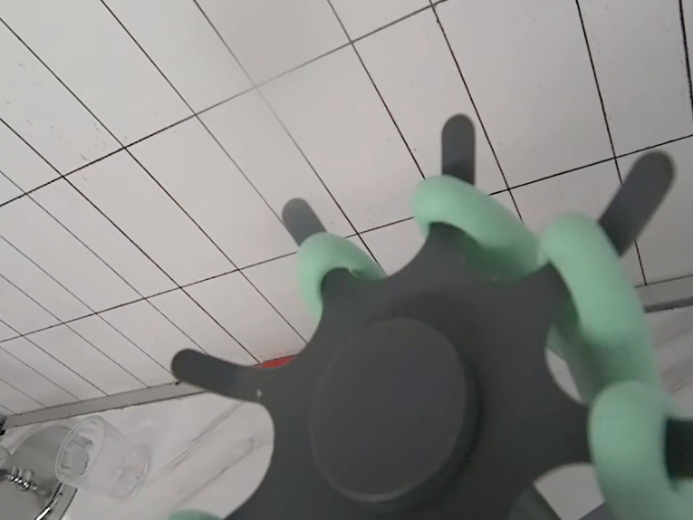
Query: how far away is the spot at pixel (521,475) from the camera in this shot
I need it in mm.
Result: Its depth is about 89 mm.
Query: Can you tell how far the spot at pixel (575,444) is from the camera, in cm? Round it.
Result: Approximately 9 cm.
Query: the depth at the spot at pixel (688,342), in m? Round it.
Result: I'd say 0.48 m.
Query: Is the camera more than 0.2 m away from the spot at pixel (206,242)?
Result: Yep.
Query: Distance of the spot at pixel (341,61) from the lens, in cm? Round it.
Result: Approximately 42 cm.
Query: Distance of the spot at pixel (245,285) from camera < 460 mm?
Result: Nope.
